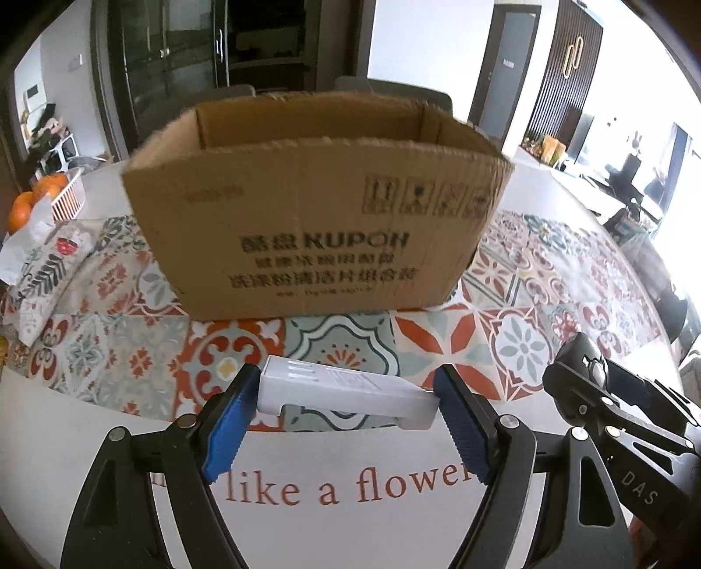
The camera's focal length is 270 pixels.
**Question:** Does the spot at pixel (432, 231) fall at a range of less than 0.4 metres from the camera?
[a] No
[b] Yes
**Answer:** b

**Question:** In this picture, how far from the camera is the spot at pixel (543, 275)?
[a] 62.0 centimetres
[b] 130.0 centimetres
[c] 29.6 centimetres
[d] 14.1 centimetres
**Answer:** c

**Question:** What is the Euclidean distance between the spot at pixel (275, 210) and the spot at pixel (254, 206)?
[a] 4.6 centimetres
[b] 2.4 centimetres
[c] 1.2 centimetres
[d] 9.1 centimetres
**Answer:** c

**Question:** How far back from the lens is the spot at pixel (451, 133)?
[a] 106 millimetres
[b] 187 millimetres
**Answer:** b

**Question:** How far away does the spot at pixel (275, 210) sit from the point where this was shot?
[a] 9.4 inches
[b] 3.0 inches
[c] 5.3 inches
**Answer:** c

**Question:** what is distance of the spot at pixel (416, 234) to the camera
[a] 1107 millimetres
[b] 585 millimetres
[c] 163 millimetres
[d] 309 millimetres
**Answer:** c

